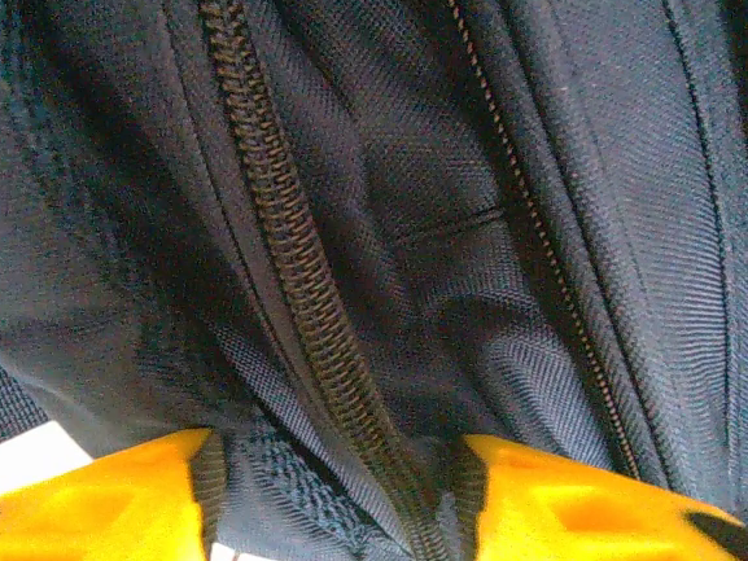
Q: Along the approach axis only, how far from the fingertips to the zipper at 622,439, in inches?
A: 0.3 inches.
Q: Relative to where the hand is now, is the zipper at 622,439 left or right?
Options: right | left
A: right
